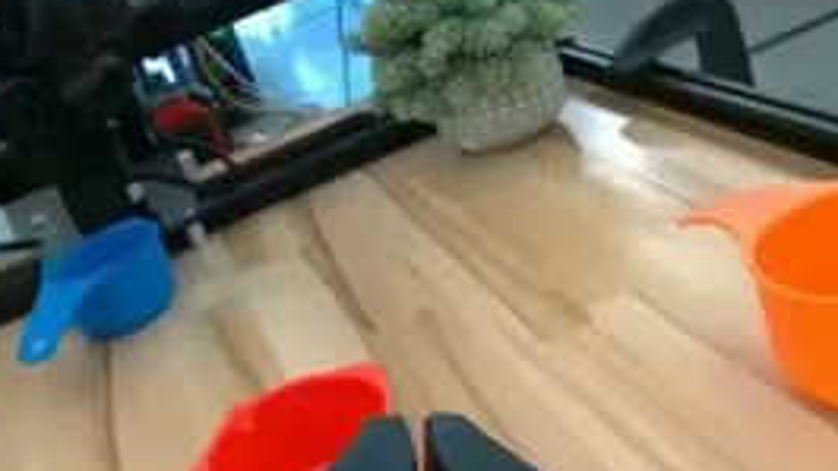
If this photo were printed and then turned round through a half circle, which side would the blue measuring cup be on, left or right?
Right
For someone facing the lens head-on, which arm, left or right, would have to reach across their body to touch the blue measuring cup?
Left
